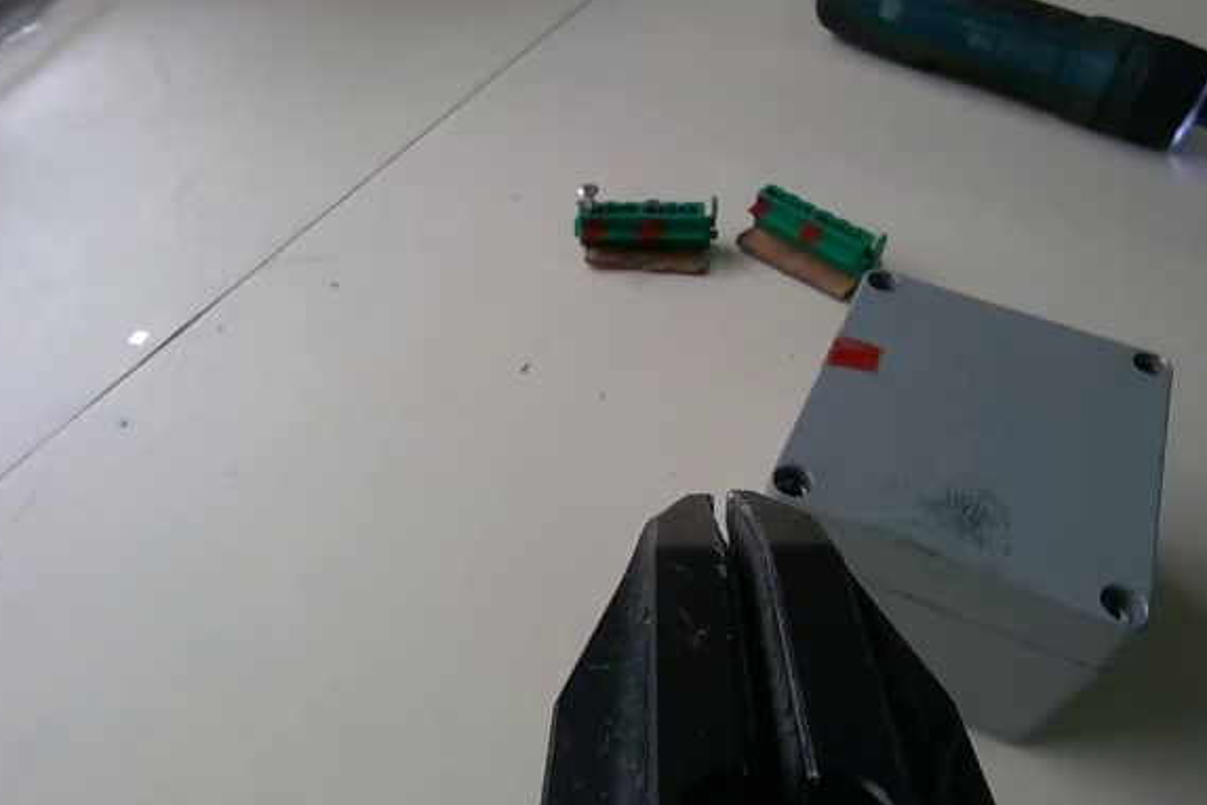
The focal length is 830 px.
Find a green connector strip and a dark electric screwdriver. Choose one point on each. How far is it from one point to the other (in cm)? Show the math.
Green connector strip: pixel (849, 249), depth ≈ 28.0 cm
Dark electric screwdriver: pixel (1136, 85), depth ≈ 32.6 cm
Difference in the image plane ≈ 14.8 cm
Depth difference = 32.6 − 28.0 = 4.6 cm
Distance = √(difference in the image plane² + depth difference²) = √(14.8² + 4.6²) = 15.5 cm
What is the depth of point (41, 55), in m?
0.371
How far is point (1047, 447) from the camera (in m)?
0.168
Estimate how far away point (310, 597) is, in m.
0.209
